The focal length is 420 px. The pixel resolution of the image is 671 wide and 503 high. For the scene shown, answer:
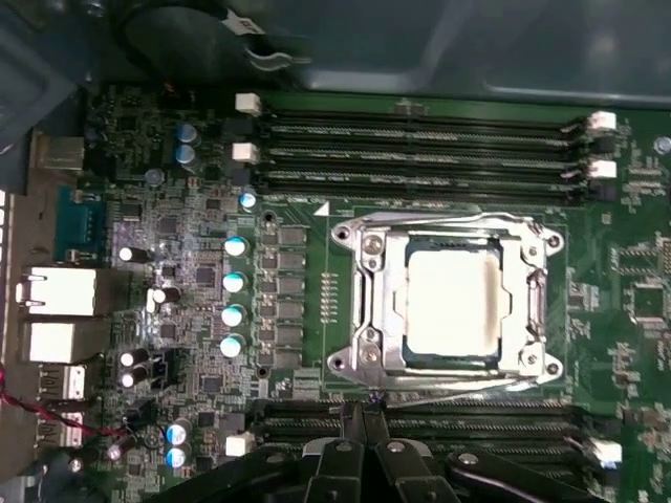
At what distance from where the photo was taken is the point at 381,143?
7.17 inches

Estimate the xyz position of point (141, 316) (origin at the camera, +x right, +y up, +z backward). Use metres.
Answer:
(-0.083, -0.026, -0.178)

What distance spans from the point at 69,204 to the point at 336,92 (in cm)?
12.3

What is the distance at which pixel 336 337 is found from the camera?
0.180m

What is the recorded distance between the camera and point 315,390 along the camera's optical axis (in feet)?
0.588

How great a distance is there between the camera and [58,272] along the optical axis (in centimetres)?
14.8

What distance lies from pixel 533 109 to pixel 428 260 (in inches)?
3.39

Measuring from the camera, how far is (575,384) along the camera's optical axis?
18.4 cm

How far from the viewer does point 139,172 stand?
0.593 ft

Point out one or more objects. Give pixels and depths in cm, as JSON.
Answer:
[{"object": "socket", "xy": [370, 305], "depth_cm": 17.7}]

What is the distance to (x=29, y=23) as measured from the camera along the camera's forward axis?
109 millimetres

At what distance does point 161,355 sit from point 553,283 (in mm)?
172

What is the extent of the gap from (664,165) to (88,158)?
0.251 m

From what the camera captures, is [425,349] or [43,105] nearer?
[43,105]

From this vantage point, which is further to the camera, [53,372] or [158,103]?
[158,103]

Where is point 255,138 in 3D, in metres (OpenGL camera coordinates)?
(-0.032, 0.048, -0.169)

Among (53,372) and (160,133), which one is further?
(160,133)

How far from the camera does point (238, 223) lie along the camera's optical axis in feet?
0.594
